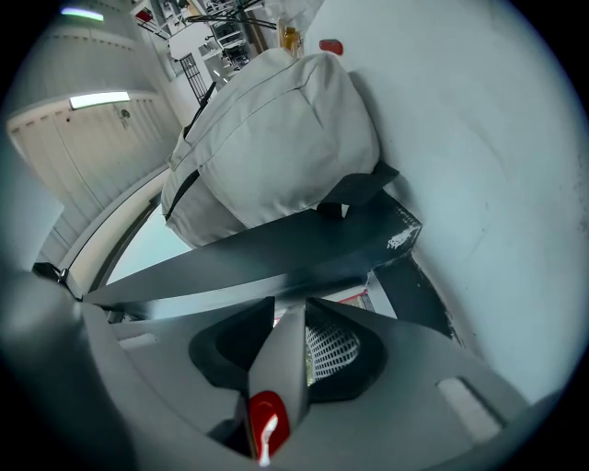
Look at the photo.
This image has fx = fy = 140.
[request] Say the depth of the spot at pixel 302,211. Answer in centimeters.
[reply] It's roughly 16.7 centimeters from the lens.
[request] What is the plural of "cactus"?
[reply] The plural of "cactus" is "cacti" or "cactuses".
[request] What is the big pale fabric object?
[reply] A bag, likely a backpack
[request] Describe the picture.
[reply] A fisheye view past a gripper shows a pale fabric bag resting on a dark ledge beside a white surface, with a cluttered room behind it.
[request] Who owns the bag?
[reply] Can't tell from the photo
